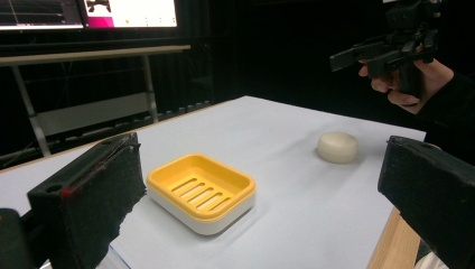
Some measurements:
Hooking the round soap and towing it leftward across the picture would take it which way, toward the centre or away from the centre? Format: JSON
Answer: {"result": "toward the centre"}
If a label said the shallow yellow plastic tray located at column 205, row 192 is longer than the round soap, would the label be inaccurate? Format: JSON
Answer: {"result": "no"}
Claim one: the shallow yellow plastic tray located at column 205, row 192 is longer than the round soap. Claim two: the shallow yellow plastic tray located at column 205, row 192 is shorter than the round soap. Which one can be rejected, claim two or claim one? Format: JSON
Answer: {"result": "claim two"}
